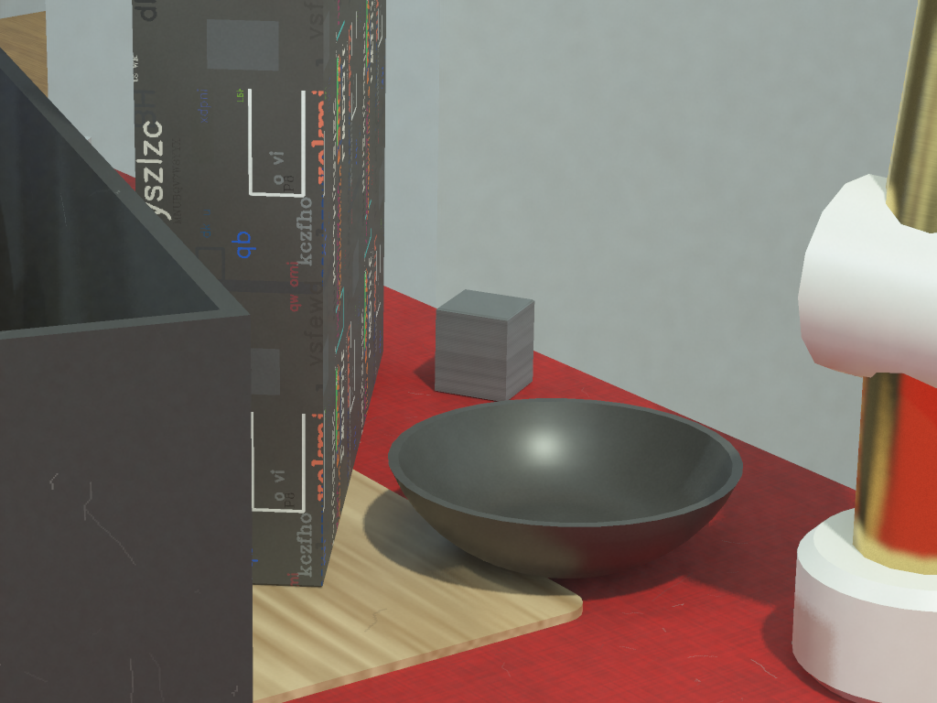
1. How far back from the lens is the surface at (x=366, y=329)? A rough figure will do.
972 millimeters
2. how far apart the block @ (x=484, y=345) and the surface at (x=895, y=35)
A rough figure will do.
1987 millimeters
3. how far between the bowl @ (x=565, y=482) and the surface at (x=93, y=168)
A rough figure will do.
184 millimeters
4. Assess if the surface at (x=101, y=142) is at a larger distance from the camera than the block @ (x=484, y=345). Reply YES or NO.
YES
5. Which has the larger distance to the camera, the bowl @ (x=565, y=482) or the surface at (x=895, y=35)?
the surface at (x=895, y=35)
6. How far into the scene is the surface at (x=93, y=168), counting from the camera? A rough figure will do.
817 millimeters
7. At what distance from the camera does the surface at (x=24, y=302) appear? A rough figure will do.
919 millimeters
